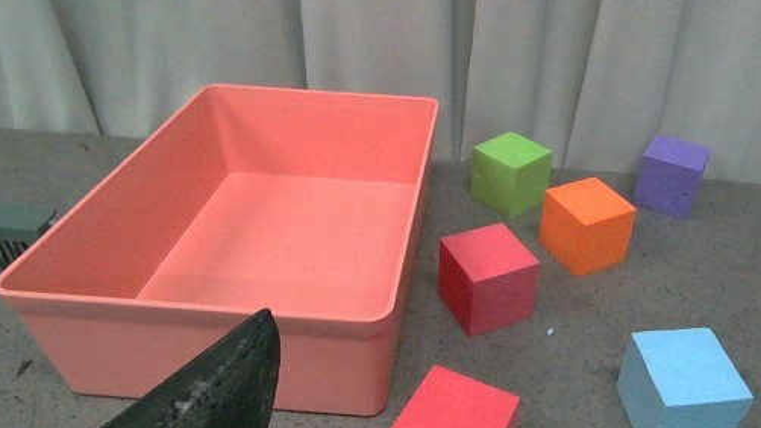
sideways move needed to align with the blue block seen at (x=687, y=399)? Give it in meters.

0.125 m to the right

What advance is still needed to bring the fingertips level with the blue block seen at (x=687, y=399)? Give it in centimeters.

19.1 cm

